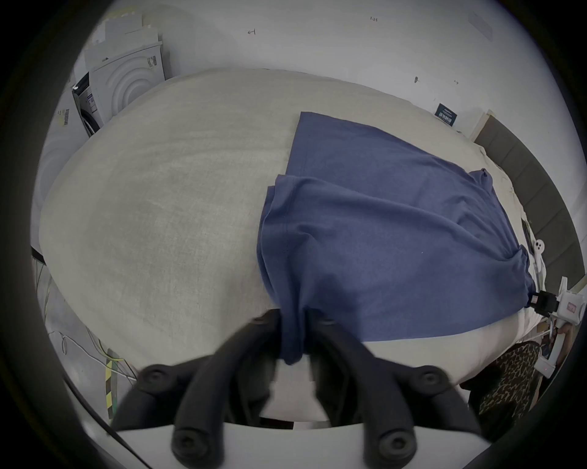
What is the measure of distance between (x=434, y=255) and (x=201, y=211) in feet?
0.864

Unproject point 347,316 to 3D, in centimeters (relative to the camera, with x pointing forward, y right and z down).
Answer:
(13.4, 4.6, 7.0)

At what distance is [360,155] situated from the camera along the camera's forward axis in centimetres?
23.9

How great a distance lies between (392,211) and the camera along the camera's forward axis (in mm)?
179

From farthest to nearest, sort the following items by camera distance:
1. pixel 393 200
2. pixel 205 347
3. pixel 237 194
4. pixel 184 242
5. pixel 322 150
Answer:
1. pixel 322 150
2. pixel 393 200
3. pixel 237 194
4. pixel 184 242
5. pixel 205 347

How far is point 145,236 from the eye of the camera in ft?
0.420

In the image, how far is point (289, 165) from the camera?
190 millimetres

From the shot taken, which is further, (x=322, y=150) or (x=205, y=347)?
(x=322, y=150)

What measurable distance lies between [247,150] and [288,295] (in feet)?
0.582

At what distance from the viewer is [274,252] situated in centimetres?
14.5

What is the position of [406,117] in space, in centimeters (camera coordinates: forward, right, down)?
(40.0, 36.7, -38.5)

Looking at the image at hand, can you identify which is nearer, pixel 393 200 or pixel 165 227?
pixel 165 227

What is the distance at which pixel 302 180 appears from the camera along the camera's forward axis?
0.598 ft

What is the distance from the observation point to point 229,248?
134 mm

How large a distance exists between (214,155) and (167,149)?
92 mm

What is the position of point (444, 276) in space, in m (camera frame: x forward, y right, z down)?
(0.154, 0.182, 0.051)

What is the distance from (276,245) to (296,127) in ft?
0.657

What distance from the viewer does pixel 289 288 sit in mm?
133

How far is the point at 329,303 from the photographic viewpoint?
0.135 meters

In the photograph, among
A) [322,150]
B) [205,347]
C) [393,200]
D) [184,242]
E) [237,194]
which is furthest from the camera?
[322,150]

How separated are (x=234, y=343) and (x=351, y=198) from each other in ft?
0.552

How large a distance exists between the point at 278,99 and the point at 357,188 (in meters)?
0.283

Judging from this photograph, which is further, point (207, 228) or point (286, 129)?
point (286, 129)
